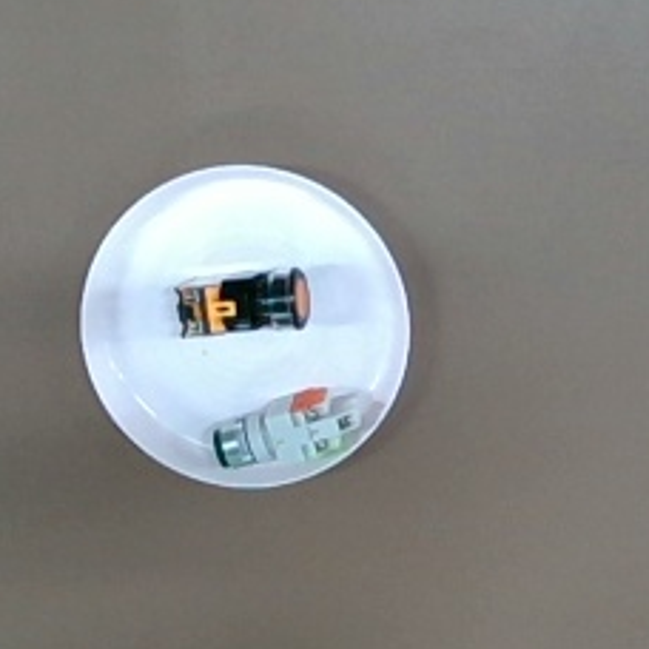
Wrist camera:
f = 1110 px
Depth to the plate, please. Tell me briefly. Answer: 0.616m.
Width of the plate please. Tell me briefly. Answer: About 0.183m.
